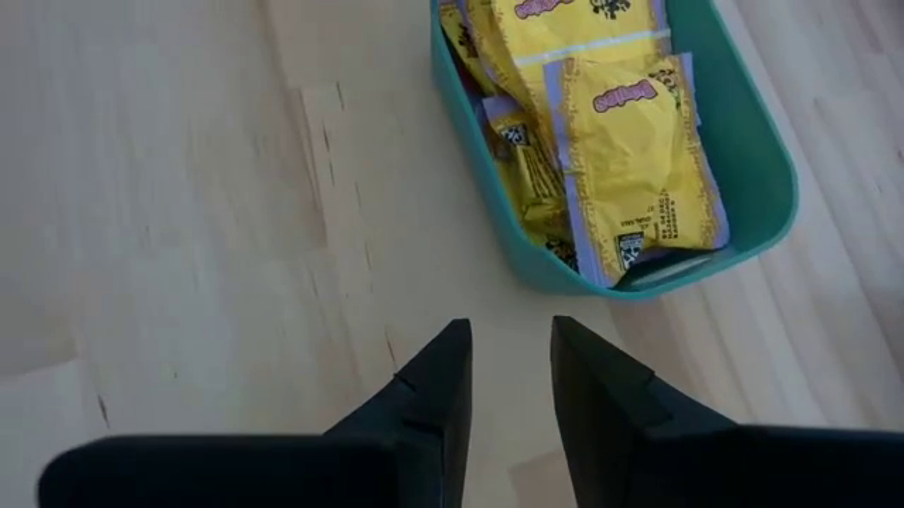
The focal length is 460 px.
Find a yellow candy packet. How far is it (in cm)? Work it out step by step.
Location: (644, 202)
Endpoints: (619, 65), (653, 248)
Size in the image = √((653 - 619)² + (248 - 65)²) = 186 px
True size ≈ 6.6 cm
Distance from the camera = focal length · true size / size in the image = 460 · 6.6 / 186 = 16.3 cm
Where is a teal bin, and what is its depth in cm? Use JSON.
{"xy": [754, 174], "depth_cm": 17.6}
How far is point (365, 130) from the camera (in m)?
0.200
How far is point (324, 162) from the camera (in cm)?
19.3
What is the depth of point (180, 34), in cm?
19.3
